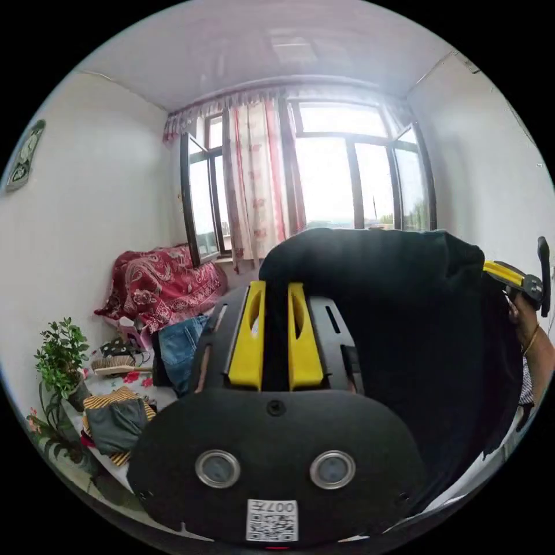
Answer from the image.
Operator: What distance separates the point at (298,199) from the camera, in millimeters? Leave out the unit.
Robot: 1670
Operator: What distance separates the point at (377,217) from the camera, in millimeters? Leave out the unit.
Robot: 1741
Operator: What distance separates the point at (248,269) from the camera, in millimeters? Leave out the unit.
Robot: 1842
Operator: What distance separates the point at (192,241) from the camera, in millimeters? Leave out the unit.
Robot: 1458
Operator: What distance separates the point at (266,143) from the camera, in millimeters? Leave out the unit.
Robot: 1424
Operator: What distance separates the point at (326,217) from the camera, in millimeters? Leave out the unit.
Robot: 1812
